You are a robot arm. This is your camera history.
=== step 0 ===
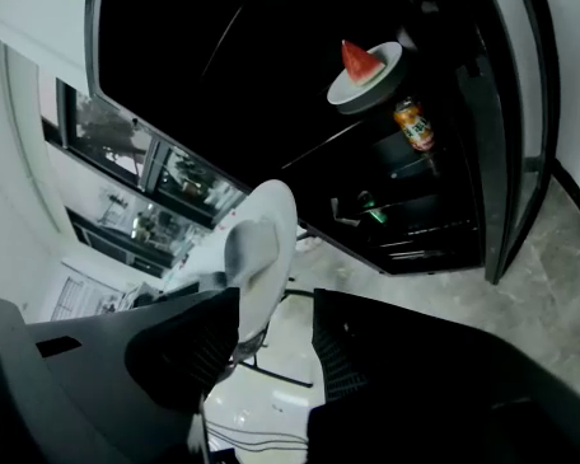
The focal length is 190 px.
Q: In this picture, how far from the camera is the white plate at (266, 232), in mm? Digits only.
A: 160
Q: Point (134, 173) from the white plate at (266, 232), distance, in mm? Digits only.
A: 1586
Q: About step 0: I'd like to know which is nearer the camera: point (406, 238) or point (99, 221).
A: point (406, 238)
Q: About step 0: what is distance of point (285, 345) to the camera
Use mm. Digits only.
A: 991
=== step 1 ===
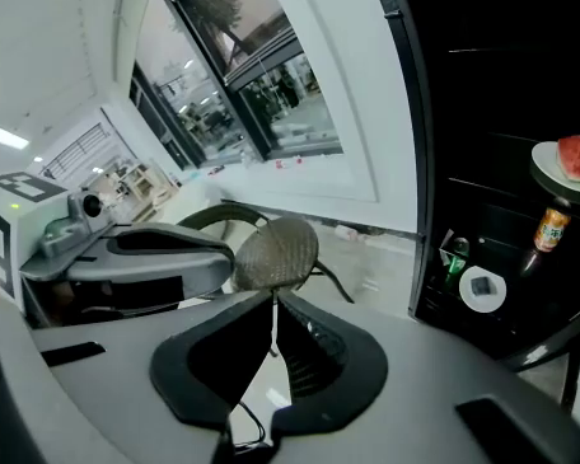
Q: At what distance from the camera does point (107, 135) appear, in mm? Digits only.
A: 2828
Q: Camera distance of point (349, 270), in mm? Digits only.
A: 979
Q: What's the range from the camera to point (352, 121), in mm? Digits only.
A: 594
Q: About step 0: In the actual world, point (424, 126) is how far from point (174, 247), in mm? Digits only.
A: 2654
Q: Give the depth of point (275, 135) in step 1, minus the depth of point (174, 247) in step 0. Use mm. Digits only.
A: -899
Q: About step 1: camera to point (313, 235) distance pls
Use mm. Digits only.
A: 702
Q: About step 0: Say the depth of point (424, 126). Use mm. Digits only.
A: 285
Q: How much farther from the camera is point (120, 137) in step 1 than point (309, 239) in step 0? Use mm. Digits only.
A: 1872
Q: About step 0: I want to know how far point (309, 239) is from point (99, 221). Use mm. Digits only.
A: 2588
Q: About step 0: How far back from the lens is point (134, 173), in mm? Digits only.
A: 1154
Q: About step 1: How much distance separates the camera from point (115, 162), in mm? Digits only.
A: 3184
